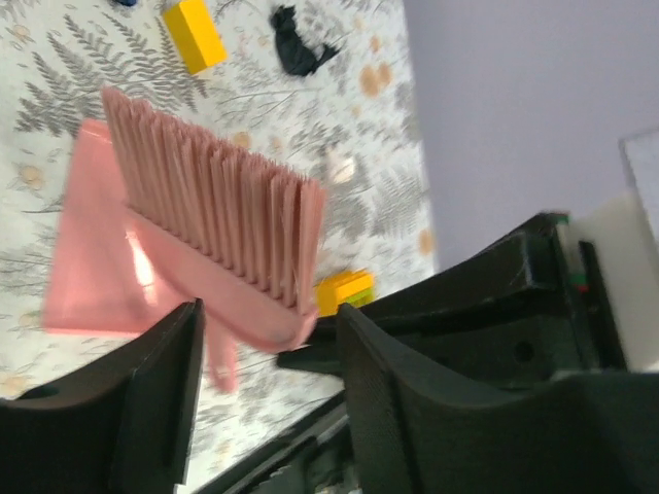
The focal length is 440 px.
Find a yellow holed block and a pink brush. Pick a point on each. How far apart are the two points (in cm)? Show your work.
Yellow holed block: at (200, 45), depth ≈ 34.6 cm
Pink brush: at (218, 221), depth ≈ 18.2 cm
Difference across the image ≈ 15.3 cm
Depth difference = 34.6 - 18.2 = 16.4 cm
Straight-line distance = √(difference across the image² + depth difference²) = √(15.3² + 16.4²) = 22.4 cm
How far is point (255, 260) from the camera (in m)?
0.184
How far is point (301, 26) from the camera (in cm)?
46.3
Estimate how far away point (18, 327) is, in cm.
27.6
